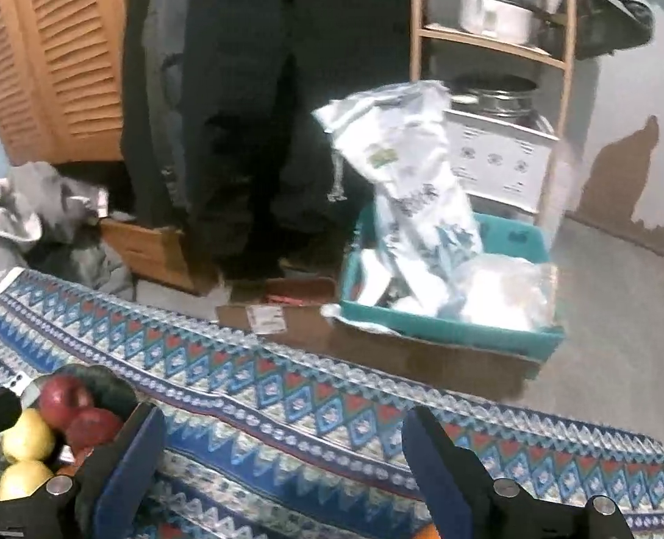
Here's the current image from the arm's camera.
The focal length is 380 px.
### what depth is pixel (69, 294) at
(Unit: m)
0.501 m

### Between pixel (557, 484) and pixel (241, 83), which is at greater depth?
pixel (241, 83)

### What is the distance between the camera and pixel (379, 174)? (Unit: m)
0.509 m

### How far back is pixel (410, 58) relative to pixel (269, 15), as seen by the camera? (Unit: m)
0.154 m

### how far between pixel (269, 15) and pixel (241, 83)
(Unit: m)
0.117 m

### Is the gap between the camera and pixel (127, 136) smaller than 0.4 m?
no

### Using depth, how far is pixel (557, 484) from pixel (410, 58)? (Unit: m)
0.692 m

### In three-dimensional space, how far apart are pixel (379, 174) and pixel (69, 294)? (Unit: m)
0.513 m

